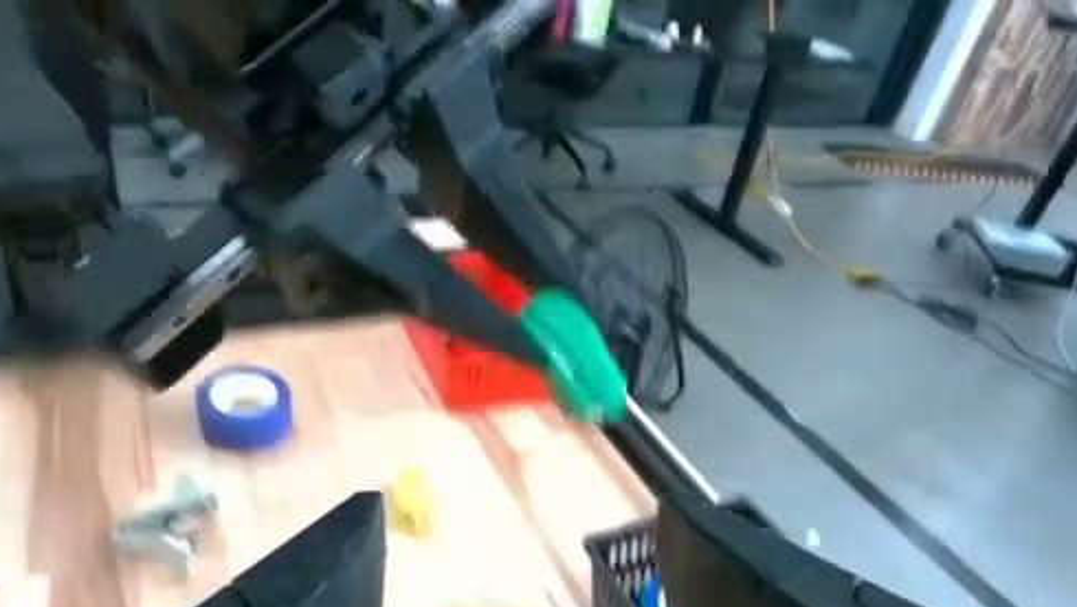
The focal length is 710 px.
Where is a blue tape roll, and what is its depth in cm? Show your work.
Pixel: (242, 394)
Endpoints: (196, 407), (291, 407)
Size in the image = 291 - 196 = 95 px
Actual size ≈ 6.0 cm
Depth = focal length * actual size / size in the image = 710 * 6.0 / 95 = 44.8 cm
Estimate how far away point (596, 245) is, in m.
1.61
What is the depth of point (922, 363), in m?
2.49
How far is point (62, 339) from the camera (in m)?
0.53
